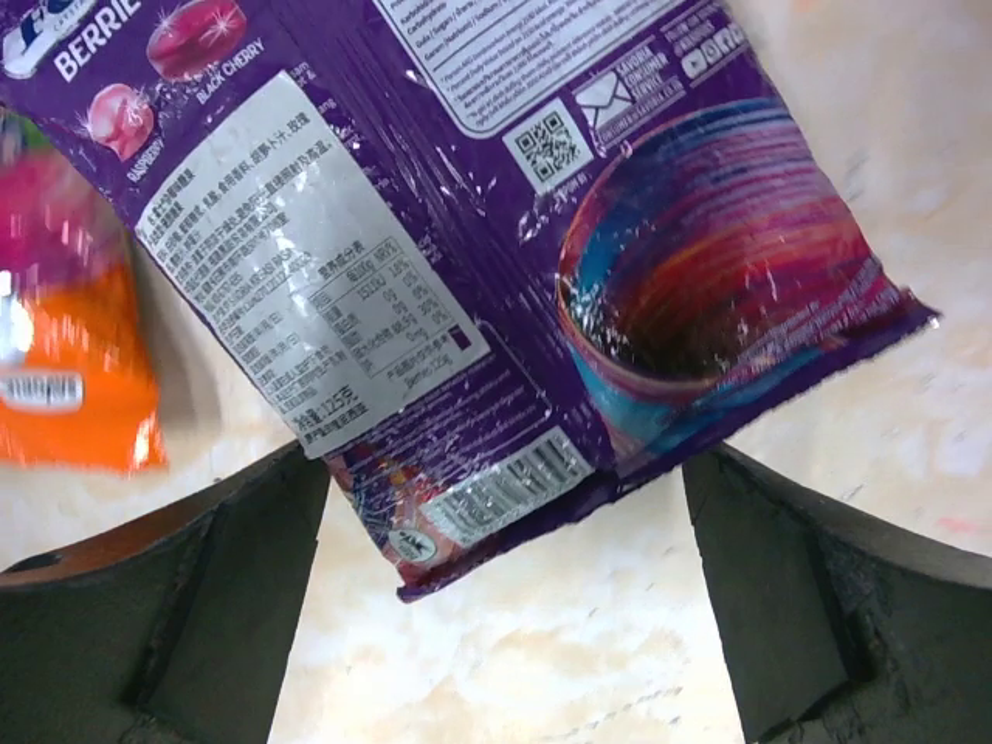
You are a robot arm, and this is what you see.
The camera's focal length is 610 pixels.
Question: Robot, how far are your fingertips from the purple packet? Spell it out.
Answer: seven centimetres

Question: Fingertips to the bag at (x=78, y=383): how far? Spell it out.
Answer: eleven centimetres

